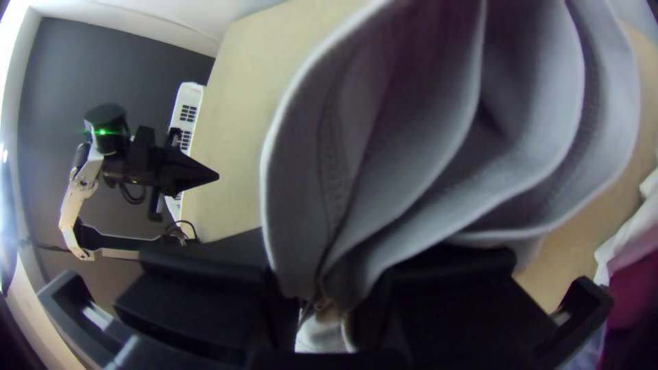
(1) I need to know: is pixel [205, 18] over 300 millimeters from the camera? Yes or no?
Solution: yes
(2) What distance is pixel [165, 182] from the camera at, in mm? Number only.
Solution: 278
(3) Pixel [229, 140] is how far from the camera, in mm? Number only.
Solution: 493
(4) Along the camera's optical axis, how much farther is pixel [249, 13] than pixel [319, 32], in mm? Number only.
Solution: 240
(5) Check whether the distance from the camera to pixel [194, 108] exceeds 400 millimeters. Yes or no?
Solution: yes
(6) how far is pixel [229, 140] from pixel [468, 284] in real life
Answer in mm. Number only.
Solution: 524
